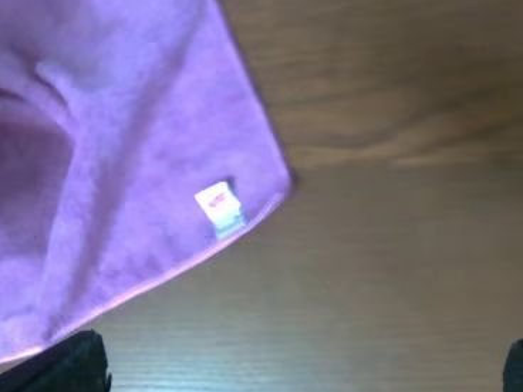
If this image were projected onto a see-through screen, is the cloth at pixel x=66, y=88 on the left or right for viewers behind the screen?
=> right
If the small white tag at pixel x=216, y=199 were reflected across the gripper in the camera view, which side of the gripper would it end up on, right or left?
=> right
